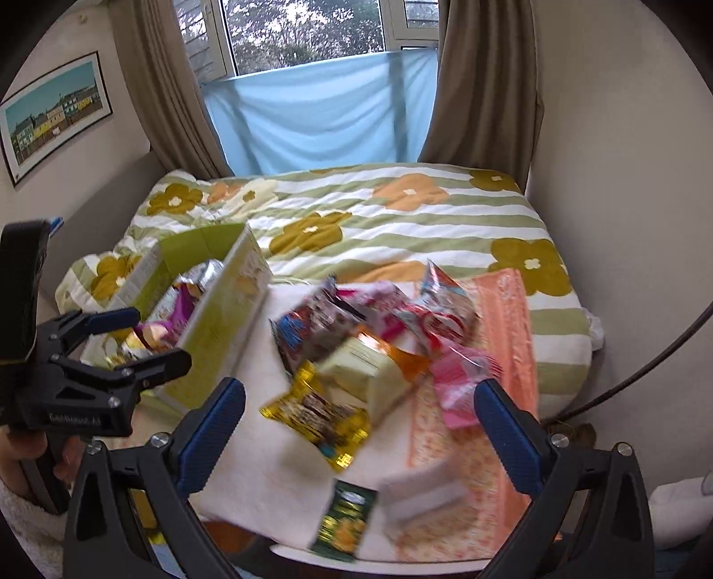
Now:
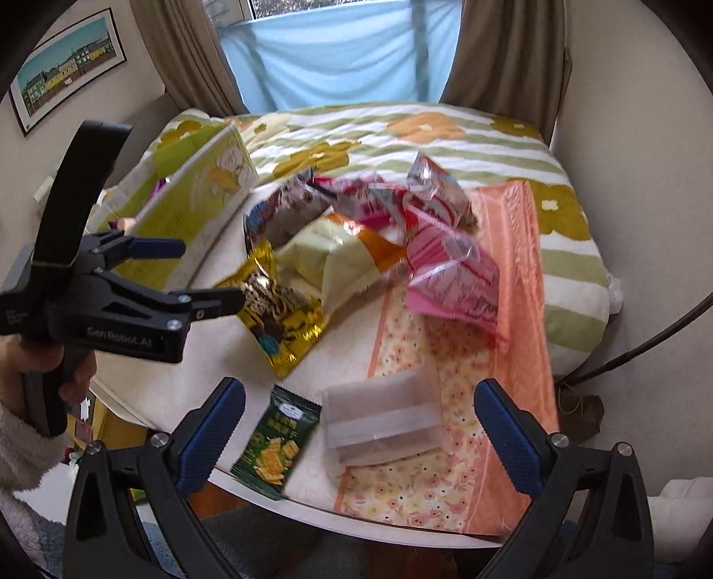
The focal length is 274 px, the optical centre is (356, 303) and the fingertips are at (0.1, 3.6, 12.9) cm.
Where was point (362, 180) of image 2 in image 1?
[381, 292]
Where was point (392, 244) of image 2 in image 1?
[414, 355]
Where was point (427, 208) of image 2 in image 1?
[443, 326]
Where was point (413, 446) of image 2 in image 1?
[449, 508]
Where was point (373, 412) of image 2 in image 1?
[420, 492]
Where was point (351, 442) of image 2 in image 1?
[408, 515]
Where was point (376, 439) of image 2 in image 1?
[425, 510]
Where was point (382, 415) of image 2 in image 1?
[426, 493]
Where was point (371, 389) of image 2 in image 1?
[416, 475]
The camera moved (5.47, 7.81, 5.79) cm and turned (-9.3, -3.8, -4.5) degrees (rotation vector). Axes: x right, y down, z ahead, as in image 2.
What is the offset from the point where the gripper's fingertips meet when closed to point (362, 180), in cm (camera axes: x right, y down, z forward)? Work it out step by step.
Same point in image 1: (381, 292)
Lens distortion: too large to triangulate
Depth ≈ 30.9 cm
Right of the camera ≈ 0.7 cm
Down from the camera ≈ -15.0 cm
From the fingertips = (right, down, depth) − fingertips = (0.7, -15.0, 30.9) − (0.1, 3.6, 12.9) = (0.6, -18.6, 18.0) cm
Is that point where the fingertips would close? no
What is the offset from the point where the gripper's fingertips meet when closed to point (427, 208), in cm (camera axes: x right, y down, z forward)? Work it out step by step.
Same point in image 1: (443, 326)
Lens distortion: too large to triangulate
Depth ≈ 24.5 cm
Right of the camera ≈ 6.8 cm
Down from the camera ≈ -9.1 cm
From the fingertips = (right, down, depth) − fingertips = (6.8, -9.1, 24.5) − (0.1, 3.6, 12.9) = (6.7, -12.7, 11.6) cm
Is that point where the fingertips would close? no
